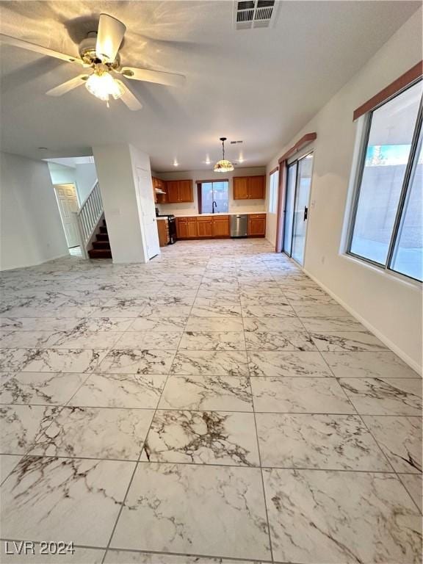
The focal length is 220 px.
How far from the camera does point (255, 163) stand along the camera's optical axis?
7.27 m

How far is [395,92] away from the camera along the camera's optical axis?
6.05 feet

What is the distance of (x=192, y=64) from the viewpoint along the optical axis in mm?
2041

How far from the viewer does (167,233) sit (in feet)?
25.1

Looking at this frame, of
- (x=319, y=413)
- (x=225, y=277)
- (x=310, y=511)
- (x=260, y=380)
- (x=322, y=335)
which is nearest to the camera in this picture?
(x=310, y=511)

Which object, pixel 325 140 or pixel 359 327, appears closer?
pixel 359 327

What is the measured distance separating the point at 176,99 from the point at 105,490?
3.62 meters

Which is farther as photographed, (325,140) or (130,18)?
(325,140)

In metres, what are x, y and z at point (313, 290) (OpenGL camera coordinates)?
(1.53, -0.13, -3.29)

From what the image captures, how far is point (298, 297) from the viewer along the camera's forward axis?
3.05 metres

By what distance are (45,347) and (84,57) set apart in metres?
2.50

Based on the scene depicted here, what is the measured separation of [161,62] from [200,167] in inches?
230

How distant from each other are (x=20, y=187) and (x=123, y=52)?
510 cm

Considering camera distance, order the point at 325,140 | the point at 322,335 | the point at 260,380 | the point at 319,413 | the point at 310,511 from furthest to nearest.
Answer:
the point at 325,140
the point at 322,335
the point at 260,380
the point at 319,413
the point at 310,511

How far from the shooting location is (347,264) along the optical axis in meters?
2.63

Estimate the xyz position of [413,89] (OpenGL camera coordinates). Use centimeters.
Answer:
(164, 156, -177)

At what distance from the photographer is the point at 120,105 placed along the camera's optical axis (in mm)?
2771

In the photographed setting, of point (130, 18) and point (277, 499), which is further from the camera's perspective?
point (130, 18)

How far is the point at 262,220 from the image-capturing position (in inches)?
316

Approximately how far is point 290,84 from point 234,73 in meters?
0.73

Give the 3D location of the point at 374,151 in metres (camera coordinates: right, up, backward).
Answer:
(1.69, 1.35, -2.26)

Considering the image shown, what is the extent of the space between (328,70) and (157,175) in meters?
7.25

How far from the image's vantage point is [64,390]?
63.8 inches
